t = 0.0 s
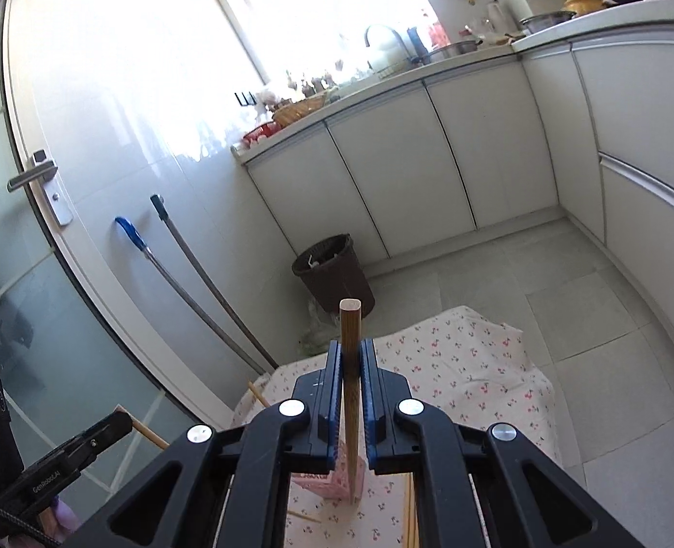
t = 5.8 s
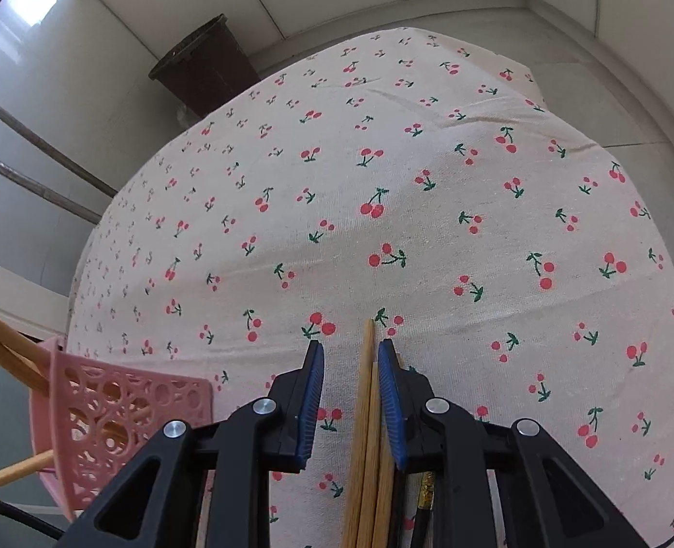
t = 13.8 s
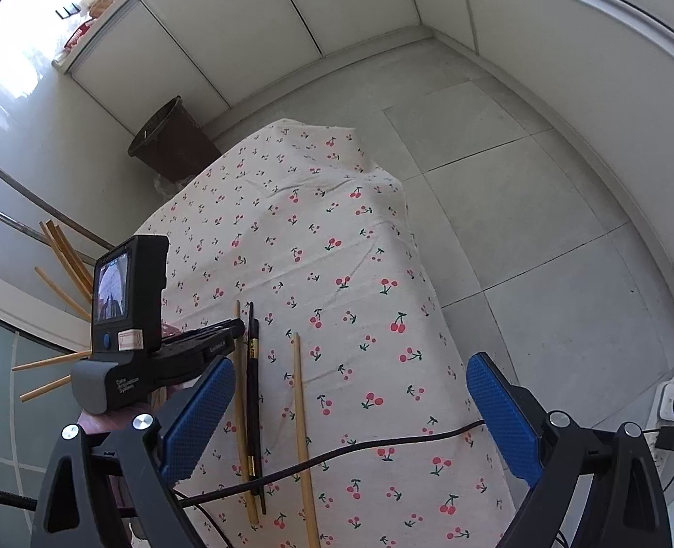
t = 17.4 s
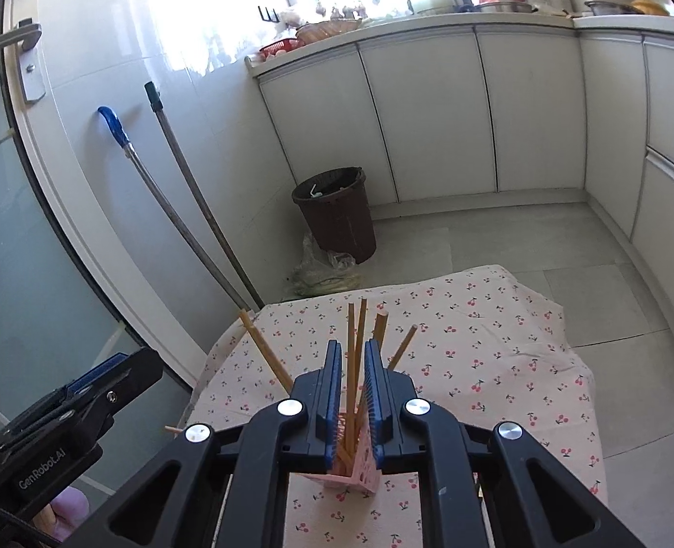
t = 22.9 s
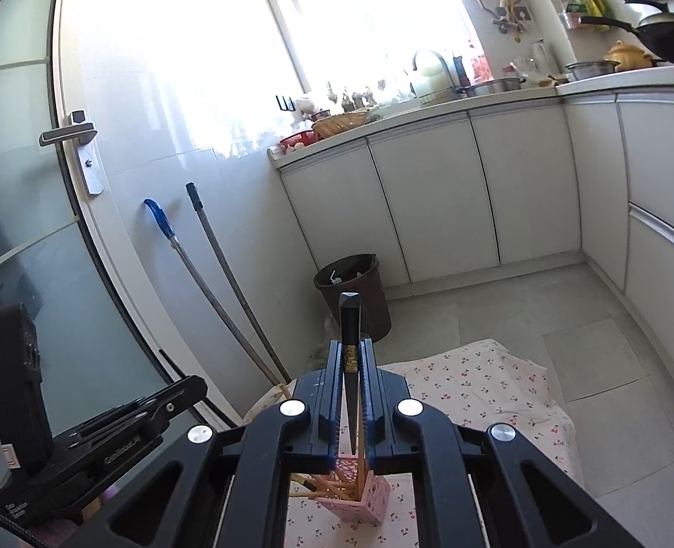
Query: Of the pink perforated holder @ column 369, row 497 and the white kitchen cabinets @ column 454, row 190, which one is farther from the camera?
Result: The white kitchen cabinets.
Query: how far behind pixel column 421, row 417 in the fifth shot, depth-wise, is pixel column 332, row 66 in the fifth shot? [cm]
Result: Pixel column 332, row 66 in the fifth shot sits 144.4 centimetres further back.
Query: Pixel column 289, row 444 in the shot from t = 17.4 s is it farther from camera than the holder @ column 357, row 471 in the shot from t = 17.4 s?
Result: No.
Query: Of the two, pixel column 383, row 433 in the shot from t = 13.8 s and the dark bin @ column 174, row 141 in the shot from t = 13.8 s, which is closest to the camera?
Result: The closer one is pixel column 383, row 433 in the shot from t = 13.8 s.
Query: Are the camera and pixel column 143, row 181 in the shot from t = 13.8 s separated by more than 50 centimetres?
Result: Yes.
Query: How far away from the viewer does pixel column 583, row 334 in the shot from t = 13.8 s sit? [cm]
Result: Estimated at 36.2 centimetres.
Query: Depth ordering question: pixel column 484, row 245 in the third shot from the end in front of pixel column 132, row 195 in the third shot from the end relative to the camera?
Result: Yes.
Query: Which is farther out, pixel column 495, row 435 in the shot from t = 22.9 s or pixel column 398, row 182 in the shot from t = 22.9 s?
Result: The more distant is pixel column 398, row 182 in the shot from t = 22.9 s.
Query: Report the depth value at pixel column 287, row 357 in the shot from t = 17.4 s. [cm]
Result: Its depth is about 48.2 centimetres.
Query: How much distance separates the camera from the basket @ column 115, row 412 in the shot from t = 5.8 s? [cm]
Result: Roughly 9.4 centimetres.
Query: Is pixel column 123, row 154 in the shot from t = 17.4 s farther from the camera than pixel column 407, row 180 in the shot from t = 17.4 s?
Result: No.
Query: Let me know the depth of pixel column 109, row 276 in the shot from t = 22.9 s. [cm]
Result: I'd estimate 40.6 centimetres.
